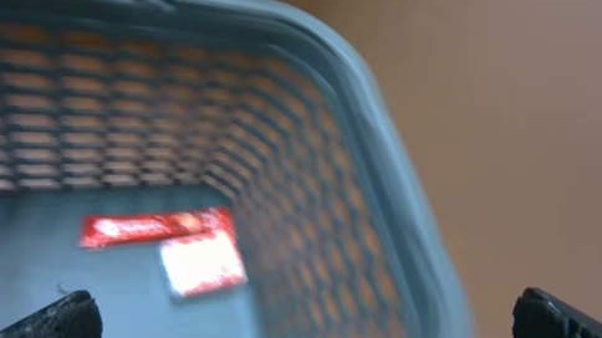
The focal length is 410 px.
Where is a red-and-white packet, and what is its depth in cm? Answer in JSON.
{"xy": [202, 259], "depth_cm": 44.3}
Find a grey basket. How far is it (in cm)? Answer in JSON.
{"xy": [105, 100], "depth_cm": 33.4}
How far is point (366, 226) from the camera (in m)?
0.31
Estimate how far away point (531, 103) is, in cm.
44.1
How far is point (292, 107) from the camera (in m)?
0.36
